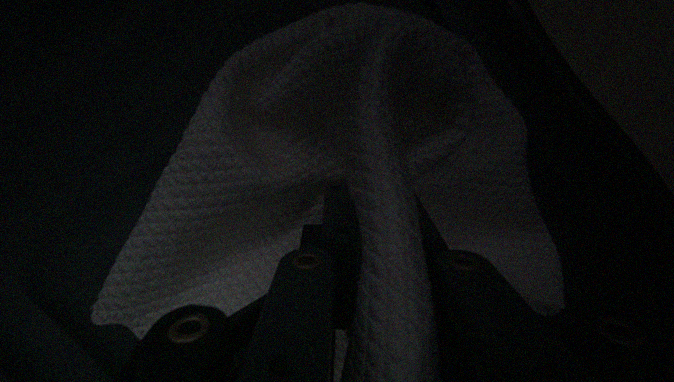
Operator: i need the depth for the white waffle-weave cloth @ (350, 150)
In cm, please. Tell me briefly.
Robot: I'd estimate 9.7 cm.
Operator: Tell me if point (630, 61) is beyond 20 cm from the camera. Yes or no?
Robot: yes
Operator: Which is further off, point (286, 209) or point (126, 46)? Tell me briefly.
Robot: Point (126, 46) is the farther one.
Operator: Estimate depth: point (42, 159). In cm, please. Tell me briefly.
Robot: I'd say 24.3 cm.
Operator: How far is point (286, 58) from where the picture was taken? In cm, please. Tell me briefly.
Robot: Roughly 14.5 cm.
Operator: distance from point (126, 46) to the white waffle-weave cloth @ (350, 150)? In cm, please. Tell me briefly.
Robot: They're about 25.2 cm apart.
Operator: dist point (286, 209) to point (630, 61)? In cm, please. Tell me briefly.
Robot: 33.7 cm or so.
